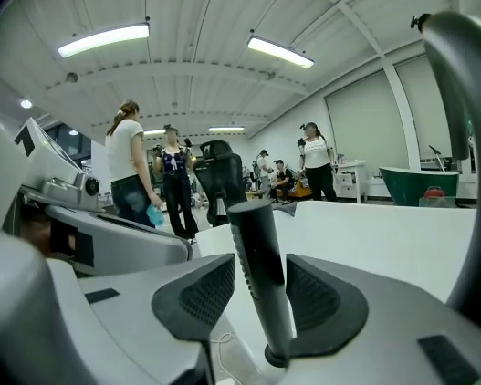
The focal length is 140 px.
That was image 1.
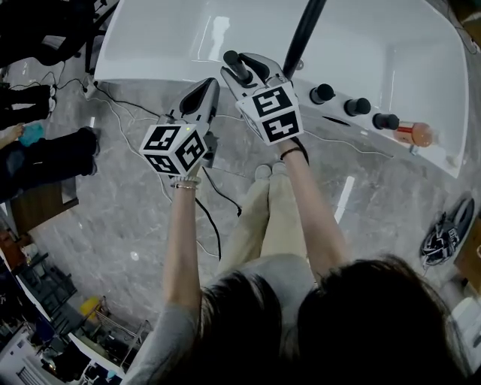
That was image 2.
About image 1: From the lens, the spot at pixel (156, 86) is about 7.4 feet away.
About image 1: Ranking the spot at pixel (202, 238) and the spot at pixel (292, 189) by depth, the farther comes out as the spot at pixel (292, 189).
